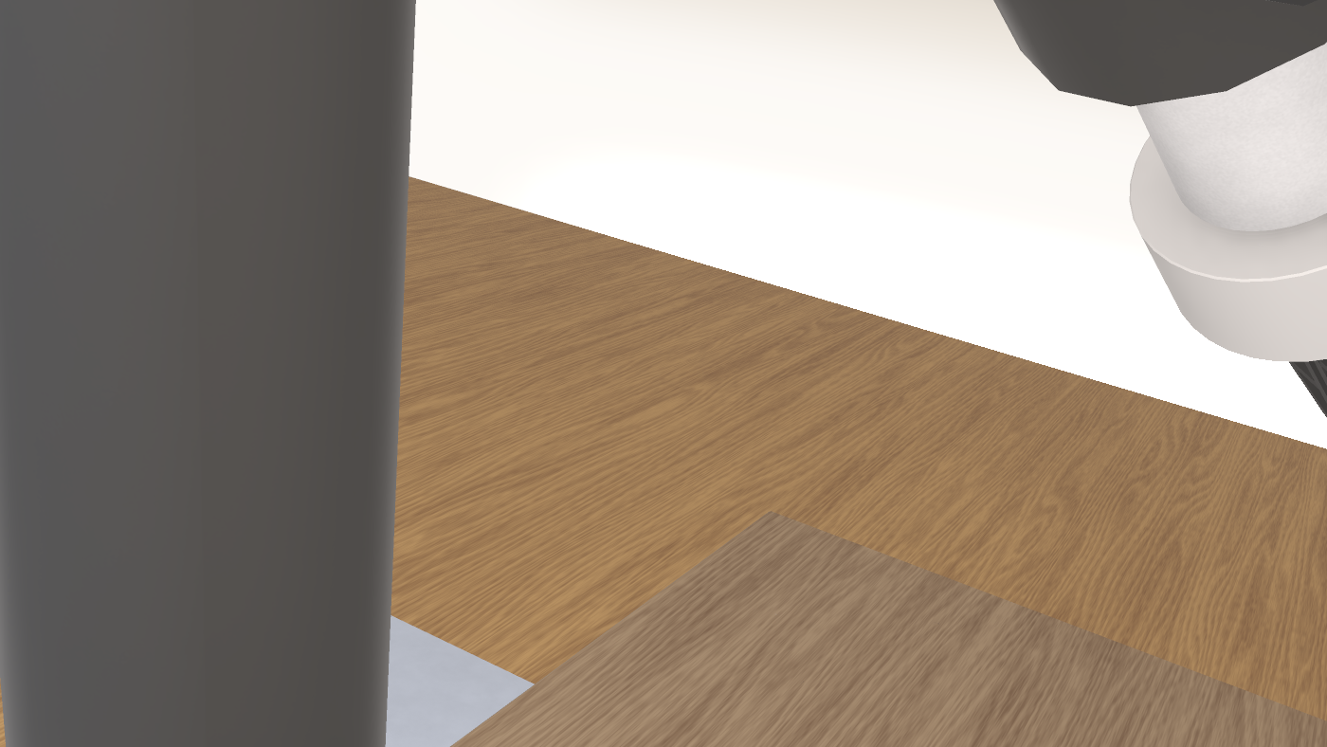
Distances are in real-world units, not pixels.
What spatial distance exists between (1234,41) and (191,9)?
180 millimetres

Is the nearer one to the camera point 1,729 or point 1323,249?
point 1323,249

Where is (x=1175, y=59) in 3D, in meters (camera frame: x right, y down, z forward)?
(0.095, -0.058, 0.242)

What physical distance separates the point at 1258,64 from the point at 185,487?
0.210 metres

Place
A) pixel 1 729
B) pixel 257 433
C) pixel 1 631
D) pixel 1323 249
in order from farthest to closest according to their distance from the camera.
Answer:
pixel 1 729, pixel 1323 249, pixel 1 631, pixel 257 433

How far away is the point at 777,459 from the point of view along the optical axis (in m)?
3.253

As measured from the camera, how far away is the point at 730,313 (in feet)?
14.467

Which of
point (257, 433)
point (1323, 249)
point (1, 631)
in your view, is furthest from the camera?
point (1323, 249)

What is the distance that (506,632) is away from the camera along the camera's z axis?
2294 mm

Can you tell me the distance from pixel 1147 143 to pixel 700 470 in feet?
9.148

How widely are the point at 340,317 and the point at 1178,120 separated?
0.180 meters

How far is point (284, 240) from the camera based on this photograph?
8.84 inches

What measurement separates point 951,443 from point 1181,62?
11.161ft

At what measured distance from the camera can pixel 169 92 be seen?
0.208 meters

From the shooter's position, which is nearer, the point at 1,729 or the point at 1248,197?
the point at 1248,197

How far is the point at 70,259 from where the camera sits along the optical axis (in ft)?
0.712

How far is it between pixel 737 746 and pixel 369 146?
0.476m

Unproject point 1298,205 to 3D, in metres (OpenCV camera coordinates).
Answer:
(0.141, -0.037, 0.289)

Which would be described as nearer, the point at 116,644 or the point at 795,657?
the point at 116,644

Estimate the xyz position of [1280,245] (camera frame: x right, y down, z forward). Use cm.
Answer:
(14.0, -2.9, 29.7)

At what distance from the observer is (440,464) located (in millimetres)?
2902

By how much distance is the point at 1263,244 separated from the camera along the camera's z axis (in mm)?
300

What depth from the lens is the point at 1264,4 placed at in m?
0.231
